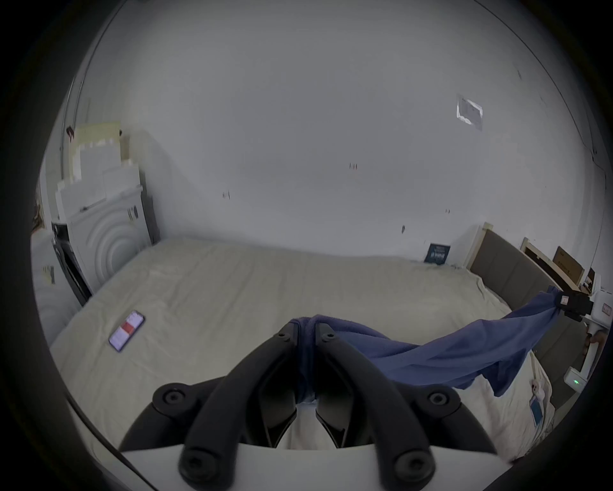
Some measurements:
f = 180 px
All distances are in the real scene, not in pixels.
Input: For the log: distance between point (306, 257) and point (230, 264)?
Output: Around 37.0 cm, point to point.
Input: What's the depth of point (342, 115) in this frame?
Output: I'd estimate 68.0 cm.
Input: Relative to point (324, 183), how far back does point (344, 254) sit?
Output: 16.1 cm farther.
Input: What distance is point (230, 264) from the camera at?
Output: 77.1 cm, roughly.
